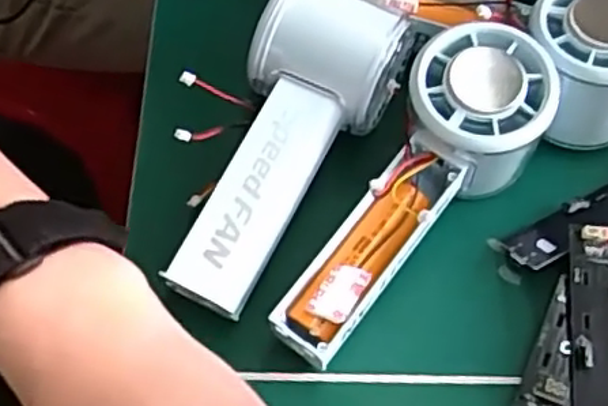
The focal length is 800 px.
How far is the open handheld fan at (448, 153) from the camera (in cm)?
32.9
